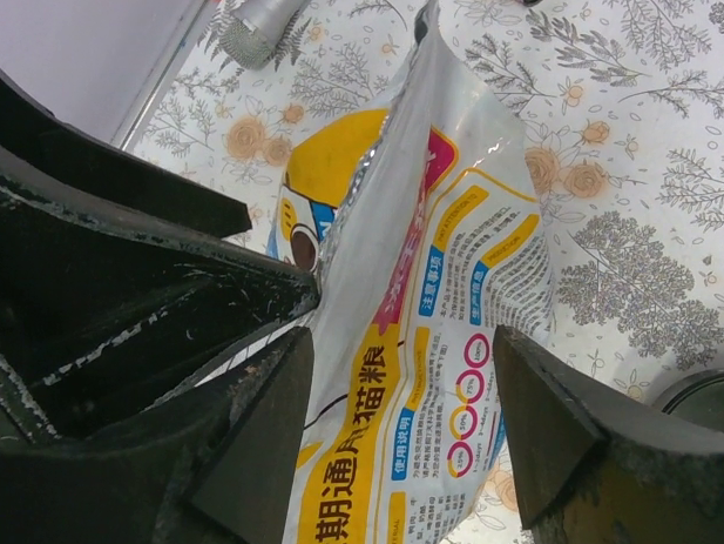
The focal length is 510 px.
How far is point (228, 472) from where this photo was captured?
0.083 metres

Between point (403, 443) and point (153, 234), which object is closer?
point (153, 234)

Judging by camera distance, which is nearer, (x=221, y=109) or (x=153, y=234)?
(x=153, y=234)

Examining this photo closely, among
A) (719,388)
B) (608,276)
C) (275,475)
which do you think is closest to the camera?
(275,475)

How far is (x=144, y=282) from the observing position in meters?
0.136

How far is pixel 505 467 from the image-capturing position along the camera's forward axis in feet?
1.266

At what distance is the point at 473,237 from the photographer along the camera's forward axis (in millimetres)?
241

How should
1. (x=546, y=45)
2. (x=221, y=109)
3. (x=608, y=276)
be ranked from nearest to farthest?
(x=608, y=276)
(x=546, y=45)
(x=221, y=109)

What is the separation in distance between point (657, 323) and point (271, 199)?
13.80 inches

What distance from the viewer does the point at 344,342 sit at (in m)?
0.185

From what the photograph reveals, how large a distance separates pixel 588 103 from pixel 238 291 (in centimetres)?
35.5

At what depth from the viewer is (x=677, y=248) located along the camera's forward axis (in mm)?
357

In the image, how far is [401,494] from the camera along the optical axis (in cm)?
23.3

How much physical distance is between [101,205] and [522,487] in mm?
120

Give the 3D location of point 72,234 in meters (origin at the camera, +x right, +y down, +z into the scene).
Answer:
(-0.066, -0.009, 0.122)

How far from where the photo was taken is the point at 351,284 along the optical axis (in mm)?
177

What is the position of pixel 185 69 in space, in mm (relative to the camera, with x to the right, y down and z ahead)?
(-184, -213, 551)

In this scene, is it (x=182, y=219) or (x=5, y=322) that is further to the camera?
(x=182, y=219)

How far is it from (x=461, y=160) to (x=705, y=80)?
282 mm

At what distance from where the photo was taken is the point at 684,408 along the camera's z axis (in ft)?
1.046

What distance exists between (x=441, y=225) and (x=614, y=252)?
0.691 ft

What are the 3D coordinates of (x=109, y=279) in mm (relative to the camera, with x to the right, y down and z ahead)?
(-62, 2, 131)

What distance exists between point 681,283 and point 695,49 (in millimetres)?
181
